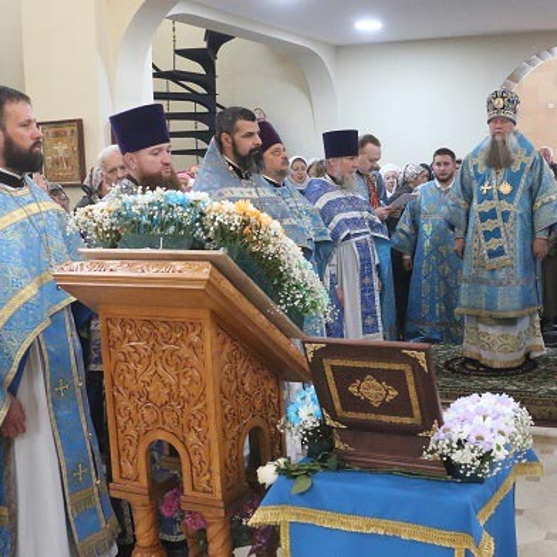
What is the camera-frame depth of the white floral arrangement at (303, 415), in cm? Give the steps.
Edges: (301, 388), (320, 442)
Real size across the line of sight ≈ 17.2 cm
Size in the image = sqrt((320 - 301)^2 + (442 - 388)^2) = 57 px
Focal length ≈ 790 px
Depth = focal length * real size / size in the image = 790 * 17.2 / 57 = 238.4 cm
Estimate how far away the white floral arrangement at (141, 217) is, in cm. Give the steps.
Edges: (71, 217), (204, 217)
Real size across the line of sight ≈ 36.8 cm
Size in the image = 204 - 71 = 133 px
Depth = focal length * real size / size in the image = 790 * 36.8 / 133 = 218.6 cm
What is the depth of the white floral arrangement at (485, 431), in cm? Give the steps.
Edges: (429, 439), (532, 438)
Real size across the line of sight ≈ 28.4 cm
Size in the image = sqrt((532 - 429)^2 + (439 - 438)^2) = 103 px
Depth = focal length * real size / size in the image = 790 * 28.4 / 103 = 217.8 cm
